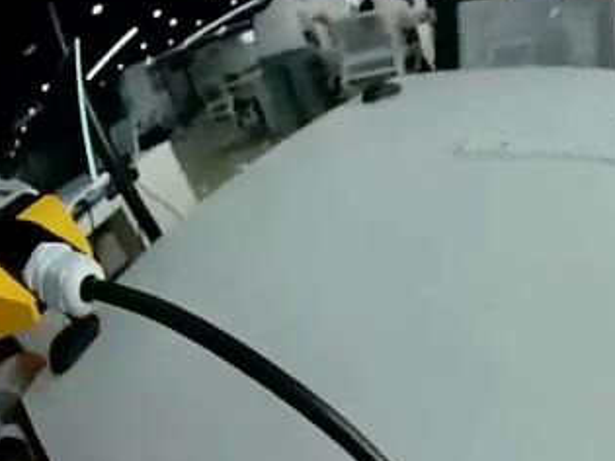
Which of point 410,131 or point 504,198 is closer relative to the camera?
point 504,198

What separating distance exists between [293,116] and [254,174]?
10.197 feet

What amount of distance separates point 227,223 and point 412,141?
0.30m

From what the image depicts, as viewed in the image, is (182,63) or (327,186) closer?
(327,186)

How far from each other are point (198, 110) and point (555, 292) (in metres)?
5.67

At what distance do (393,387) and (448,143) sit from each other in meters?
0.42

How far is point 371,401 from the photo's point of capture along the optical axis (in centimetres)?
23.7

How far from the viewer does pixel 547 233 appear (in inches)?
12.15

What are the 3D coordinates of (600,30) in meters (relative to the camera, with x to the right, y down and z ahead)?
(0.656, -0.562, 0.764)

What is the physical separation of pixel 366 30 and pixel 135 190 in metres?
2.50

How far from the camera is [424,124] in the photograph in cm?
67.4

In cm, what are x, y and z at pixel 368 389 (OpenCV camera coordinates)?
(3.7, 10.1, 24.6)

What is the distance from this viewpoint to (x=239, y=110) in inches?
176.94

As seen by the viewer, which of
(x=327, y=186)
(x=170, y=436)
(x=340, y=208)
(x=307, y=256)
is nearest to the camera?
(x=170, y=436)

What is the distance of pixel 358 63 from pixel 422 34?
754mm

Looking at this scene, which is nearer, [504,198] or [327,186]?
[504,198]

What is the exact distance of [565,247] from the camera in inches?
11.23

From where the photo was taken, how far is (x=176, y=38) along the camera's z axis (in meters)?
5.18

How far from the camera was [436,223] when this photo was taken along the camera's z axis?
1.260ft

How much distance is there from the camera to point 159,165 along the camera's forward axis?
6.283 ft

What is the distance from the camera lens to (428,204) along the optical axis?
0.42m

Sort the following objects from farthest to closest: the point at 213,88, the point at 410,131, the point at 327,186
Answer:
1. the point at 213,88
2. the point at 410,131
3. the point at 327,186

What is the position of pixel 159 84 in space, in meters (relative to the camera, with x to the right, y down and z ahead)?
(-2.116, -2.049, 5.209)
